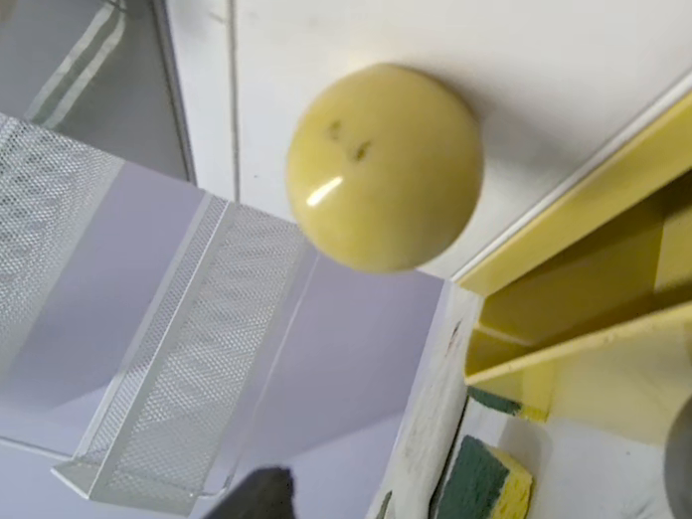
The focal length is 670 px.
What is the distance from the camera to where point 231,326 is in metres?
0.561

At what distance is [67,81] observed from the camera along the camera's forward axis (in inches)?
5.94

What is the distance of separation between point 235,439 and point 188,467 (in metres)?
0.064

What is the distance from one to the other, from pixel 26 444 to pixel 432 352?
317mm

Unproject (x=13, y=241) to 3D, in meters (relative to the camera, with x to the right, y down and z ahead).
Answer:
(-0.245, -0.022, 0.638)

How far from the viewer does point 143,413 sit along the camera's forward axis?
1.740ft

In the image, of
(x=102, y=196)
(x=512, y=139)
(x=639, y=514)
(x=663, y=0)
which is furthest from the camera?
(x=102, y=196)

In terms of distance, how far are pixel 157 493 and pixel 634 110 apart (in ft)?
1.670

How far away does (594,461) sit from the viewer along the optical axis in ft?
0.780

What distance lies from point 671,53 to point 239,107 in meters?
0.084

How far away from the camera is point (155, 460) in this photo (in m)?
0.538

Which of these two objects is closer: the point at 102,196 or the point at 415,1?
the point at 415,1

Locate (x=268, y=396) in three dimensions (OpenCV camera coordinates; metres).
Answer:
(-0.059, 0.110, 0.697)

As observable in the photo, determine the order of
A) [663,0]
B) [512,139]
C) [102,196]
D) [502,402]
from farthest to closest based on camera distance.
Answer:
[102,196] > [502,402] > [512,139] > [663,0]

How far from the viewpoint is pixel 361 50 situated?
0.310ft

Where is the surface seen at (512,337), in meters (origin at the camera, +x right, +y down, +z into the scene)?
(0.047, 0.021, 0.191)

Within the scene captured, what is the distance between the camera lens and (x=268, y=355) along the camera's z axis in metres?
0.613

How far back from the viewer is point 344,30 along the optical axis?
0.302 ft

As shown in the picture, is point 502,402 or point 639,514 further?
point 502,402

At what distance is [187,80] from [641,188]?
8.1cm

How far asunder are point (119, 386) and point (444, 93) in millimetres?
612

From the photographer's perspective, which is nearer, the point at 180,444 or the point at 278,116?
the point at 278,116

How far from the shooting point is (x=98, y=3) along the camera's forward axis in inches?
4.53
